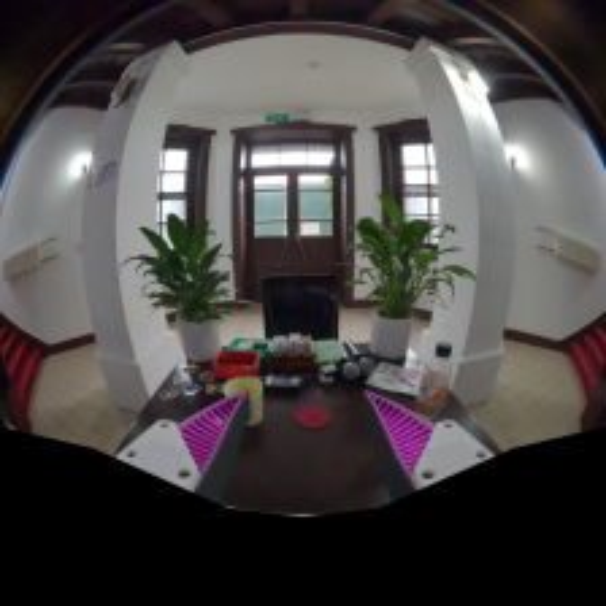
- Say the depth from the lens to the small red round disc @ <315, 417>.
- 20.8 inches
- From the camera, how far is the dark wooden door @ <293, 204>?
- 145.0 inches
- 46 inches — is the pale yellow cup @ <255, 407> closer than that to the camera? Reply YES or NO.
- YES
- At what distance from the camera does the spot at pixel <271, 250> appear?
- 153.6 inches
